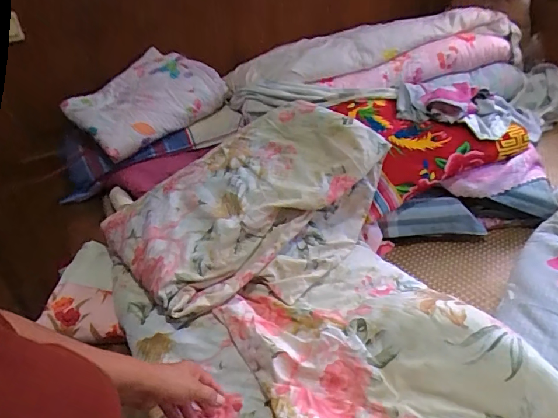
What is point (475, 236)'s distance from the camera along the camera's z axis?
1020mm

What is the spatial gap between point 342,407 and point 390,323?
144 millimetres

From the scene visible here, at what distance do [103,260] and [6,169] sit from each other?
66.7cm

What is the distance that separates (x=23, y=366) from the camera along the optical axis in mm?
254

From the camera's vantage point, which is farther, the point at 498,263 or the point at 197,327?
the point at 498,263

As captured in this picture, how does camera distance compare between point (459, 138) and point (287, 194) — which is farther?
point (459, 138)

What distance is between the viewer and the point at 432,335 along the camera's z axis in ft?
2.142

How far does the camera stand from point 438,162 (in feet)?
3.212

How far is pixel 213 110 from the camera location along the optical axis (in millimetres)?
1429

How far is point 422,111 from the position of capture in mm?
1023

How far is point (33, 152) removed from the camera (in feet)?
4.578

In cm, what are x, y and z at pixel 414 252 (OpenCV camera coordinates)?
(31.3, 10.0, 100.4)

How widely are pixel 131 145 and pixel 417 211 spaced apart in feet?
2.707

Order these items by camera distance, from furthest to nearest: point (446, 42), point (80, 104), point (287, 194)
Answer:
point (446, 42)
point (80, 104)
point (287, 194)

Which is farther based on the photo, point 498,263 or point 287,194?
point 498,263

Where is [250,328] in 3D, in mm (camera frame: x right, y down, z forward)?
(-45, 190, 689)

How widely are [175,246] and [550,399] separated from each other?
24.20 inches

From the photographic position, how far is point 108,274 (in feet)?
3.310

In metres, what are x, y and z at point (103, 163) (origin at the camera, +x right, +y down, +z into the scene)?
(-0.528, -0.136, 1.305)

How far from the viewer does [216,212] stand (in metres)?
0.840

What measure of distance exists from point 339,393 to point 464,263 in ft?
1.604

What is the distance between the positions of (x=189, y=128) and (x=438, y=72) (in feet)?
2.886

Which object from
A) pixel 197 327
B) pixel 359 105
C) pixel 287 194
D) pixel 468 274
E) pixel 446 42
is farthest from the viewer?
pixel 446 42
